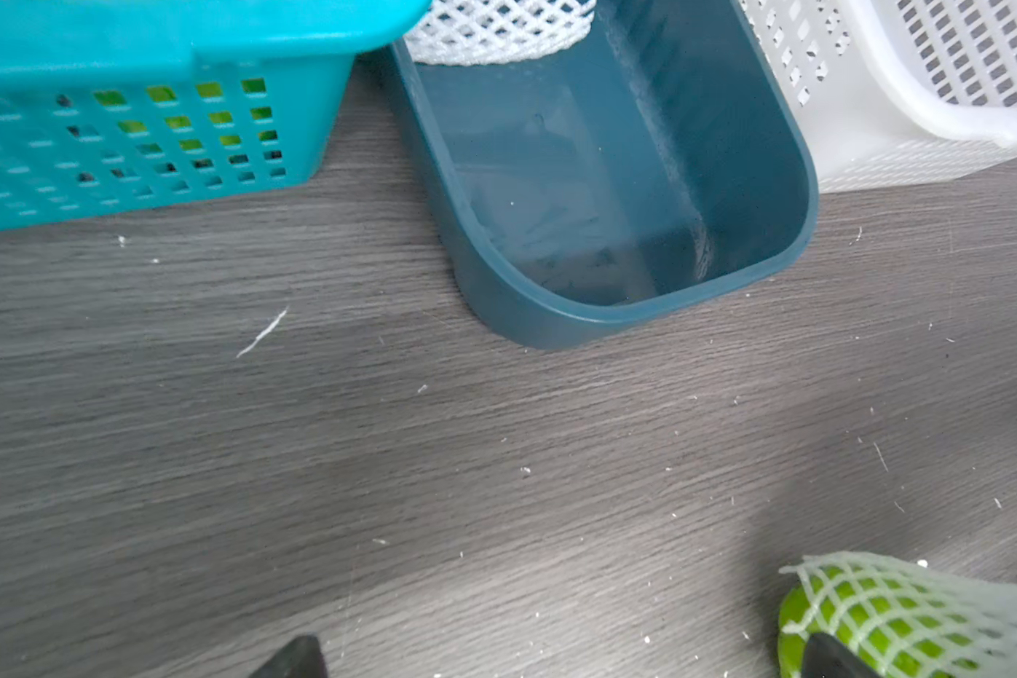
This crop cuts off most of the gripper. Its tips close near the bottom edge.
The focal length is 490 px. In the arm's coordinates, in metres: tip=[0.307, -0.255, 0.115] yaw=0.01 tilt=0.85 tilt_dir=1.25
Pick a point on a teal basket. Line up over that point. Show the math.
Teal basket: at (28, 108)
Spot straight below the gripper: (464, 616)
Error right in the picture: about -0.122 m
Error up in the picture: about 0.113 m
Picture right, in the arm's axes = (cos(yaw), sin(yaw)) = (cos(0.01), sin(0.01)) = (1.000, 0.010)
Picture up, in the arm's axes = (-sin(yaw), cos(yaw)) = (-0.010, 1.000)
Move = error right * picture right + error up * picture up = -0.122 * (1.000, 0.010) + 0.113 * (-0.010, 1.000) = (-0.123, 0.112) m
New position = tip + move = (0.307, -0.255) + (-0.123, 0.112) = (0.184, -0.143) m
Distance to move = sqrt((-0.123)^2 + 0.112^2) = 0.166 m
Already lined up (within 0.02 m)? 0.166 >= 0.02, so no
